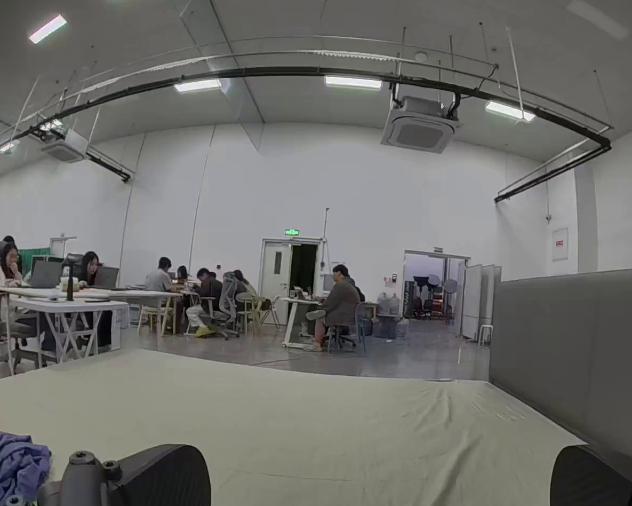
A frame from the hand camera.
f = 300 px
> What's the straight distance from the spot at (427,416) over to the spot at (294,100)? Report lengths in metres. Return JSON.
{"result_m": 7.434}
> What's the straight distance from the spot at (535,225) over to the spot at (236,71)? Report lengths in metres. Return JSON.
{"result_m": 8.006}
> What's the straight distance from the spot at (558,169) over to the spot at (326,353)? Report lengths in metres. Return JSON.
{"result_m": 5.570}
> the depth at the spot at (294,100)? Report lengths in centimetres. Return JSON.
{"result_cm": 686.7}
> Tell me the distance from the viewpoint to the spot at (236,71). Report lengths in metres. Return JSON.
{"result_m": 3.703}
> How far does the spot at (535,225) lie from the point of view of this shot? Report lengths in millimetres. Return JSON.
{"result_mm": 6919}
